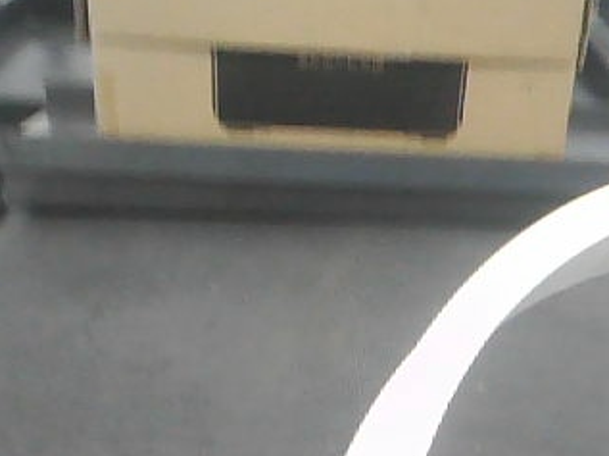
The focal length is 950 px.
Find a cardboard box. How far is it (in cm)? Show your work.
Pixel: (389, 33)
Opposite edges: (93, 36), (583, 36)
Size in the image = 583 - 93 = 490 px
True size: about 45.8 cm
Depth = focal length * true size / size in the image = 950 * 45.8 / 490 = 88.8 cm
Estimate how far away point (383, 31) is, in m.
0.899
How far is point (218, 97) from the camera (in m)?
0.922
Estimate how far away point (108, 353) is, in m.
0.747
